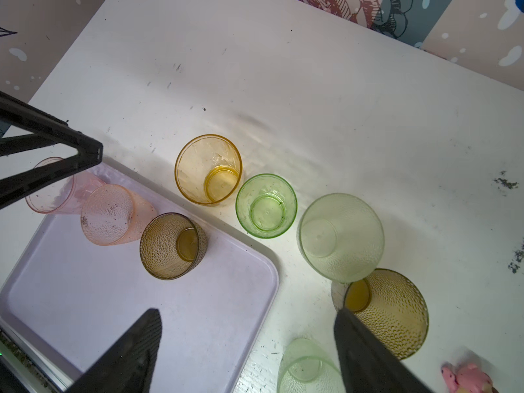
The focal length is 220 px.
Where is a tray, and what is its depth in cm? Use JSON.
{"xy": [80, 290], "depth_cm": 34.3}
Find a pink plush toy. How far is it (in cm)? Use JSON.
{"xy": [470, 381], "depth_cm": 25.2}
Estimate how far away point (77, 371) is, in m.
0.318
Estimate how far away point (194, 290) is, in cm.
32.5
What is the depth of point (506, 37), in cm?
31.0
